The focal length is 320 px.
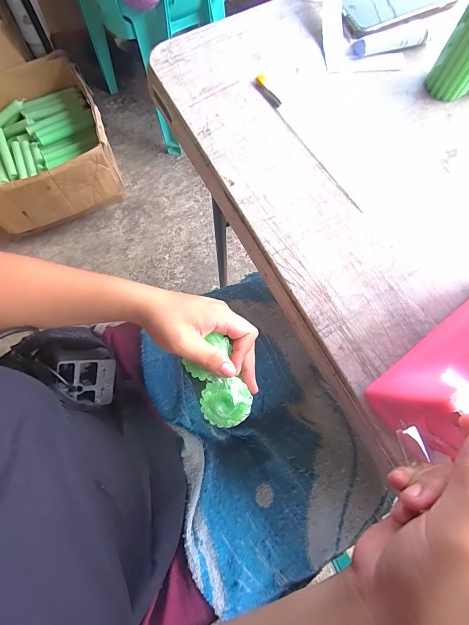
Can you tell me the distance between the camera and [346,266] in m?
0.317

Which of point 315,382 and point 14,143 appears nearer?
point 315,382

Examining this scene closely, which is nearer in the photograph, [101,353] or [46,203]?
[101,353]

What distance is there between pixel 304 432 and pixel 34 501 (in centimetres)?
34.0

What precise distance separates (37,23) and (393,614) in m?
1.670

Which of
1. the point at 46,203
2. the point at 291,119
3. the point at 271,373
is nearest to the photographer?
the point at 291,119

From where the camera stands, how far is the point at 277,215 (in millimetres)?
331

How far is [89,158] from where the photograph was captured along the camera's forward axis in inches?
35.88

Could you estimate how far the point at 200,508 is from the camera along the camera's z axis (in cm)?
38.6

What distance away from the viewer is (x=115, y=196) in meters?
1.077

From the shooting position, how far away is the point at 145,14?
80.2 cm

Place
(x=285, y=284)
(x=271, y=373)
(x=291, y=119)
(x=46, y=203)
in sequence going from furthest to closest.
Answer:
(x=46, y=203)
(x=271, y=373)
(x=291, y=119)
(x=285, y=284)

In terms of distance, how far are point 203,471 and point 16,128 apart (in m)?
1.232

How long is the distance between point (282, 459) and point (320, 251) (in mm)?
271

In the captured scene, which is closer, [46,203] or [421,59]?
[421,59]

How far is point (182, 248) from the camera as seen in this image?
1108 mm

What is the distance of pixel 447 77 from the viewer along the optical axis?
35.2 cm

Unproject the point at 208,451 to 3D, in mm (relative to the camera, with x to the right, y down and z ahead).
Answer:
(-35, 187, 427)

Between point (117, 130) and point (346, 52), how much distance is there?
1.088m

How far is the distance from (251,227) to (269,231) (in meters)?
0.019

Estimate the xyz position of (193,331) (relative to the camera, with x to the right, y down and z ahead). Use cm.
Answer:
(-3.7, 1.7, 28.6)

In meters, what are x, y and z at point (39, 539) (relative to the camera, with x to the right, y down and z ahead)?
(-0.113, 0.131, 0.183)

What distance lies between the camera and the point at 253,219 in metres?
0.330
